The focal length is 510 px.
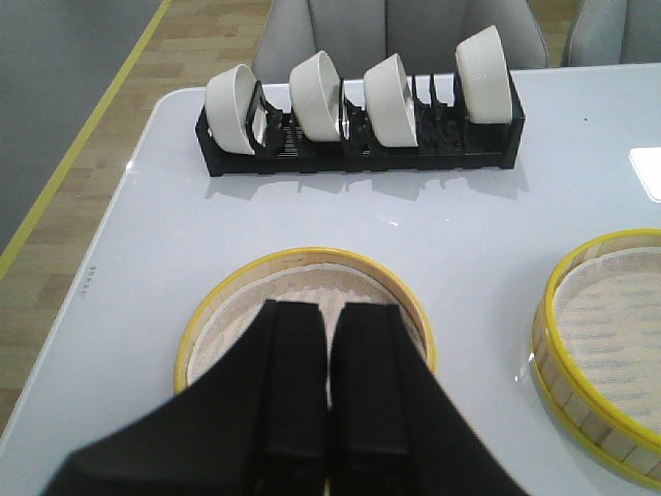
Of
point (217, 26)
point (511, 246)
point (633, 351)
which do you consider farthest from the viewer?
point (217, 26)

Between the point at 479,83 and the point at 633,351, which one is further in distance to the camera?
the point at 479,83

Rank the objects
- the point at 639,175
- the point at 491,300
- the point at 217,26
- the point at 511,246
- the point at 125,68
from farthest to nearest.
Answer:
the point at 217,26 → the point at 125,68 → the point at 639,175 → the point at 511,246 → the point at 491,300

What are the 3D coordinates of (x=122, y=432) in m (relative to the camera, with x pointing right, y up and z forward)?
(-0.028, -0.027, 0.068)

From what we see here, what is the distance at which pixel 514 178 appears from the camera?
0.640 metres

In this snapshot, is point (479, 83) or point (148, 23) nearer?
point (479, 83)

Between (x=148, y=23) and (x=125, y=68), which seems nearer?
(x=125, y=68)

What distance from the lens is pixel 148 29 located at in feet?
8.997

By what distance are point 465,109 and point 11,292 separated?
1513 mm

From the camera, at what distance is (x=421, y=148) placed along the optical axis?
25.74 inches

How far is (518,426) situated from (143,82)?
7.810 feet

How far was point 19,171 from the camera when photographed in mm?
1771

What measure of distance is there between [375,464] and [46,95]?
2.227 meters

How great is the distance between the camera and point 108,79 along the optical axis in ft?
7.736

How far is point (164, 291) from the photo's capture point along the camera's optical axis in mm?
563

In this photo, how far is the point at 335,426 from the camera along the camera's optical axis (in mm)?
78

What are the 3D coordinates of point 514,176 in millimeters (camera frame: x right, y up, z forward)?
(232, 62, 643)

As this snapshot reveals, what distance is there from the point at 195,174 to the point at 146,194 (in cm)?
7.0

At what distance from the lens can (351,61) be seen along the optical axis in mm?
917

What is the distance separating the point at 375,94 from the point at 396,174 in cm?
11.1

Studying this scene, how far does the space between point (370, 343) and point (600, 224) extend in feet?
1.854

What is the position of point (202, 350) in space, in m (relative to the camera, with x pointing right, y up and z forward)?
(-0.118, -0.116, 0.469)

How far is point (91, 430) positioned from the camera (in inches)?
18.22
